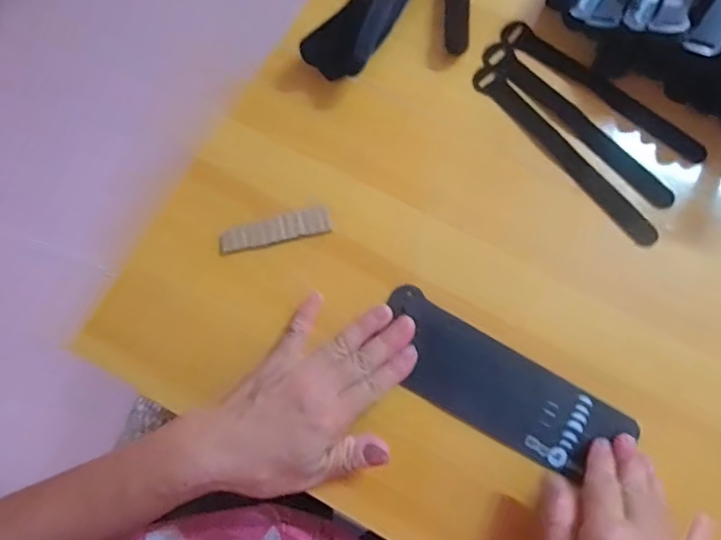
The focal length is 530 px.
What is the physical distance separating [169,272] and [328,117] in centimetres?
18.1

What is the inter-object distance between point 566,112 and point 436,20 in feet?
0.455

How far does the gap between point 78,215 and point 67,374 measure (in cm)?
44.8

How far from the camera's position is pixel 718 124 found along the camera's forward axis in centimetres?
41.8

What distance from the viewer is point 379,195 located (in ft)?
1.580

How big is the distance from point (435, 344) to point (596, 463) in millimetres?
132

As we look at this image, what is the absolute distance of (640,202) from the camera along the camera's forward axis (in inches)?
16.39

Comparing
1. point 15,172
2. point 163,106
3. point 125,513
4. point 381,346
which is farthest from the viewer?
point 163,106

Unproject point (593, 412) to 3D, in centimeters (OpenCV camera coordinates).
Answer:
(16.7, 10.0, 38.0)

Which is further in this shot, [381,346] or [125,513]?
[381,346]

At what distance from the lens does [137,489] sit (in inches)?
12.97

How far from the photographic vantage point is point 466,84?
443 mm

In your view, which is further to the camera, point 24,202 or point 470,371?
point 24,202

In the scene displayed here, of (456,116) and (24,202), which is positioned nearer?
(456,116)

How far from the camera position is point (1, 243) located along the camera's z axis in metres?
1.408

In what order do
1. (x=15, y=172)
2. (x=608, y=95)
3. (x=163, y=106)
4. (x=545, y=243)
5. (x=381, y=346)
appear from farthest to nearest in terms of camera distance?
(x=163, y=106), (x=15, y=172), (x=545, y=243), (x=608, y=95), (x=381, y=346)

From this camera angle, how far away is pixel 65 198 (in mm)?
1558

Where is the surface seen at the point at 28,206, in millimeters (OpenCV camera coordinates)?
(-878, -176, 1465)

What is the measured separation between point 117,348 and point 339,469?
191 mm

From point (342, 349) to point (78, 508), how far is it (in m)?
0.181

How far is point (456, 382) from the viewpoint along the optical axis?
0.403 metres

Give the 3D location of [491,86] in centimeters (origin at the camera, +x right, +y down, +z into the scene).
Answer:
(11.3, -15.9, 44.2)

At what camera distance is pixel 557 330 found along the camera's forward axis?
517mm
